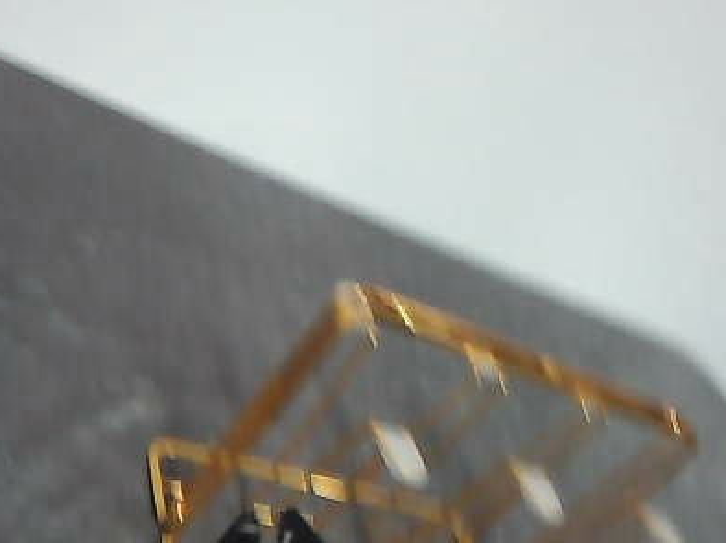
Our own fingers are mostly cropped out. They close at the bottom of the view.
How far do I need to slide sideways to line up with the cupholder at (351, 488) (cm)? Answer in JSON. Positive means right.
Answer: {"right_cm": 5.3}
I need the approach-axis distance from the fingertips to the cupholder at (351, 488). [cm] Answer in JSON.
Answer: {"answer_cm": 36.9}
